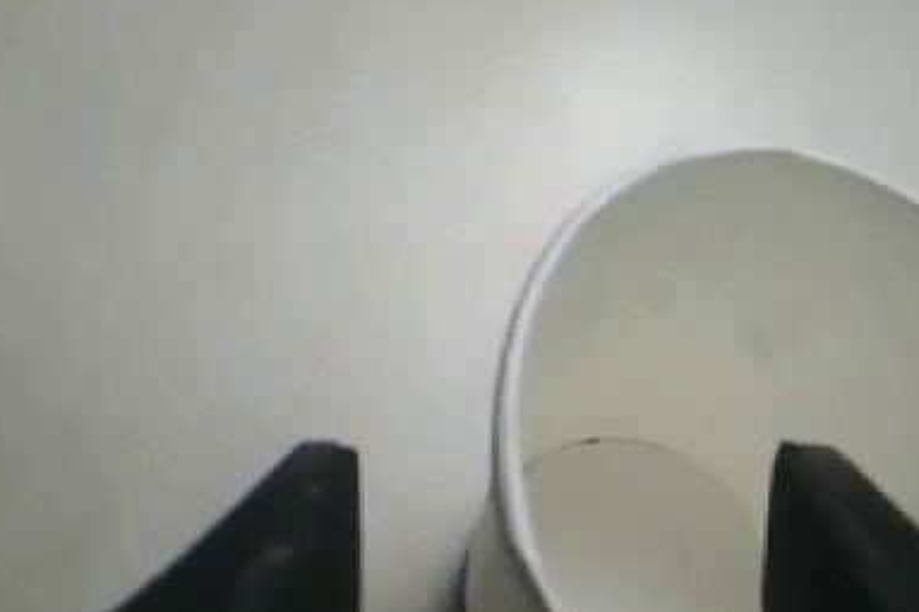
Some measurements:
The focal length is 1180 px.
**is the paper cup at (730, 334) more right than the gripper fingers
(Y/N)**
Y.

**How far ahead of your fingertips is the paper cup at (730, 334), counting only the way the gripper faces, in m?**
Only counting the approach direction, the paper cup at (730, 334) is forward of the fingertip plane by 0.060 meters.

